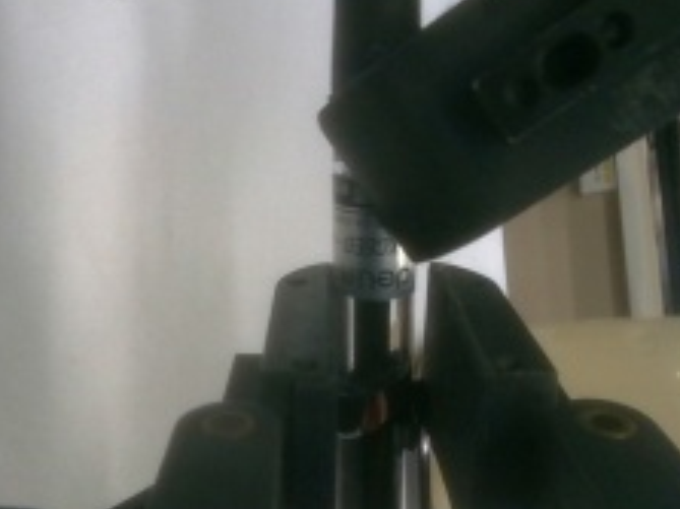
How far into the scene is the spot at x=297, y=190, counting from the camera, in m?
0.210 meters

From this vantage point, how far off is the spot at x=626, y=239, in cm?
148.7 centimeters

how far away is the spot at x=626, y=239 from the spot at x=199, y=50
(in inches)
58.2 inches

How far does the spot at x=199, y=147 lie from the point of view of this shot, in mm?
167 millimeters

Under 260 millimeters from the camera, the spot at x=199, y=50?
yes

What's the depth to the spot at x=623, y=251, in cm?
148.8 centimeters

